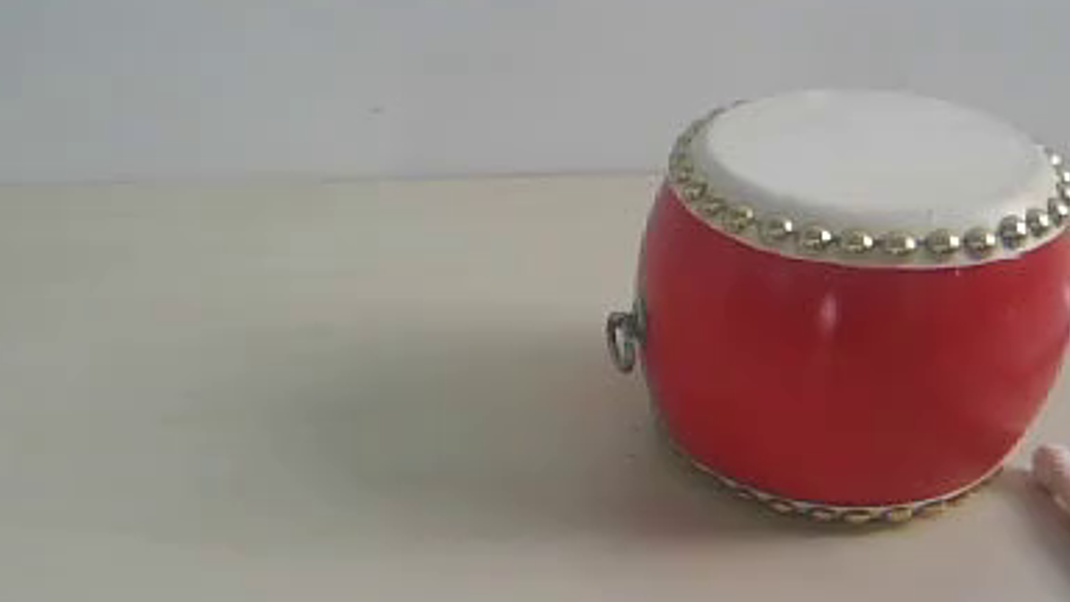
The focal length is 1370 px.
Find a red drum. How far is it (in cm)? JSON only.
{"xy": [845, 327], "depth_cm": 38.6}
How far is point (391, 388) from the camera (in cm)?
50.4
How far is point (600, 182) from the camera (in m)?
0.66
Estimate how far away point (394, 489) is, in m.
0.45
